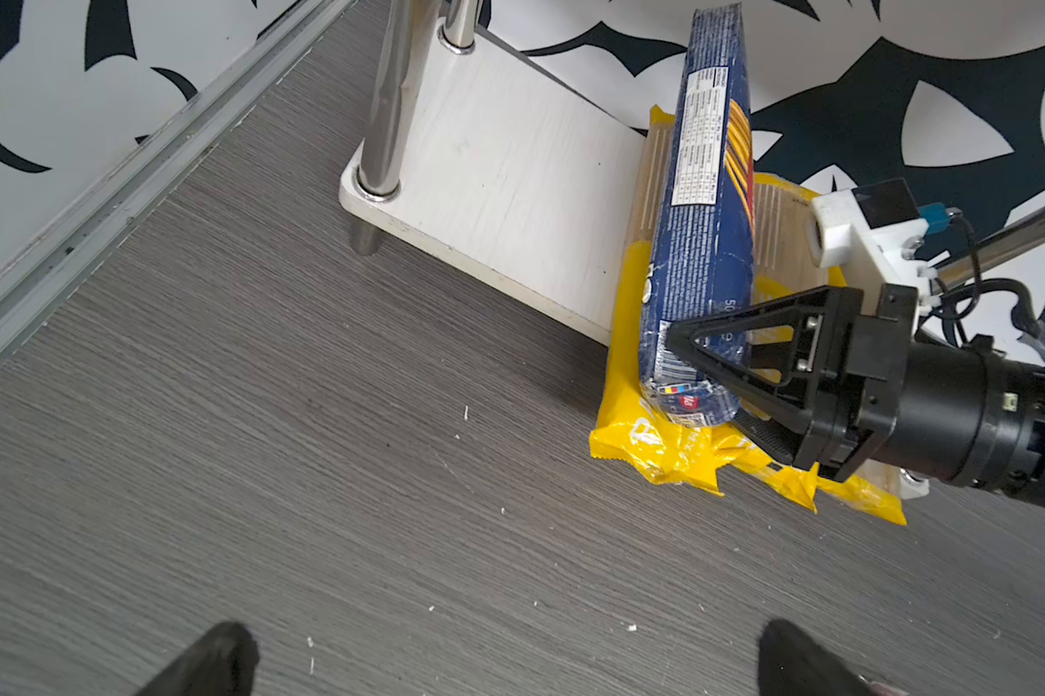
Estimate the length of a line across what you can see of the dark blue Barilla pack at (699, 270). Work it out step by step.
True size ≈ 27.3 cm
Endpoints: (682, 423), (731, 6)
Size in the image = √((731 - 682)² + (423 - 6)²) = 420 px
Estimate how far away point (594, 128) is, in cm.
43.1
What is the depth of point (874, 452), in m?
0.228
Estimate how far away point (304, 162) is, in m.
0.402
